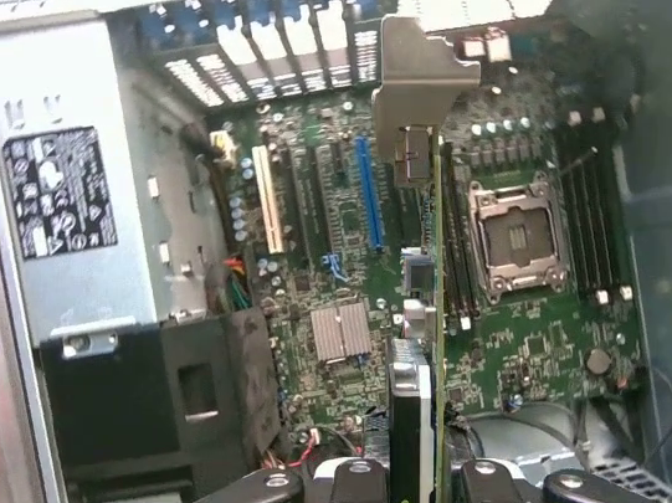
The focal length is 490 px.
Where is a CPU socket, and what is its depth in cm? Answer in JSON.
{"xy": [517, 229], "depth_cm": 40.6}
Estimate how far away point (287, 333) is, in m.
0.404
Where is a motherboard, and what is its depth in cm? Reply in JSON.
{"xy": [542, 318], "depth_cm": 41.0}
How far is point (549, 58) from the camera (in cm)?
40.6
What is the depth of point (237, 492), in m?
0.093
